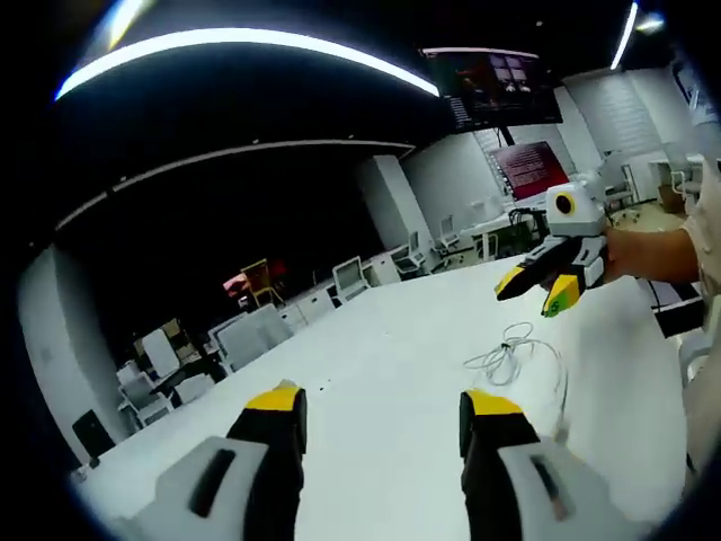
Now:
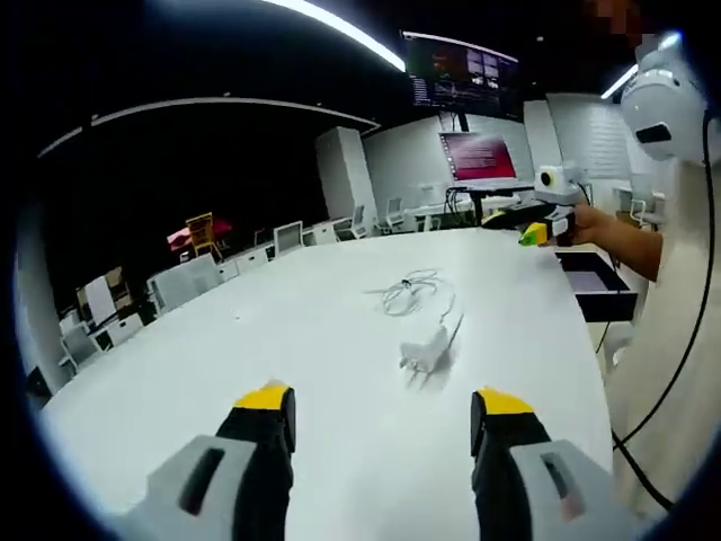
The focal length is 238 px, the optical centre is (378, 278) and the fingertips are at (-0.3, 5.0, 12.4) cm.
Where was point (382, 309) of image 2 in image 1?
[484, 378]
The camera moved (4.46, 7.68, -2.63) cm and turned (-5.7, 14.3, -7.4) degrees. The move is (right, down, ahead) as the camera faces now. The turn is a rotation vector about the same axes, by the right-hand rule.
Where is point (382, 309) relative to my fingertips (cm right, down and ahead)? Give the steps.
Same point in image 1: (484, 378)
Lens distortion: too large to triangulate
Depth by eye ~ 36.8 cm
Right of the camera = (x - centre x) * depth / focal length = (382 - 378) * 36.8 / 238 = 0.6 cm
Down from the camera = (y - centre y) * depth / focal length = (309 - 278) * 36.8 / 238 = 4.8 cm
From the fingertips = (right, down, depth) - fingertips = (0.6, 4.8, 36.8) - (-0.3, 5.0, 12.4) = (0.9, -0.2, 24.4) cm
If I closed now, would that point be between the fingertips? no
